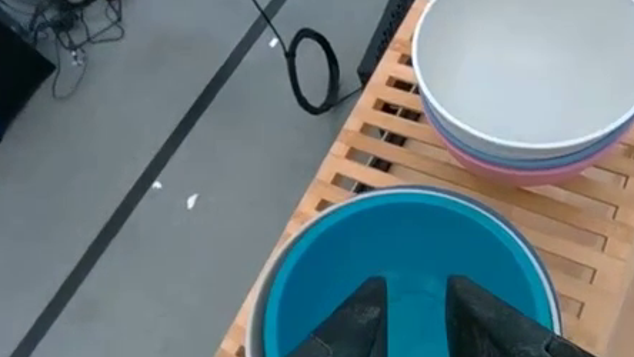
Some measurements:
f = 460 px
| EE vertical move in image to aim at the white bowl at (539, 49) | Up. |
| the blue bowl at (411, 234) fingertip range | 7 inches. |
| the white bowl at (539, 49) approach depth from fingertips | 9 inches. |
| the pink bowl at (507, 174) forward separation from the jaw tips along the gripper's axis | 8 inches. |
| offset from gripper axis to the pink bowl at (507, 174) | Right by 3 inches, then down by 1 inch. |
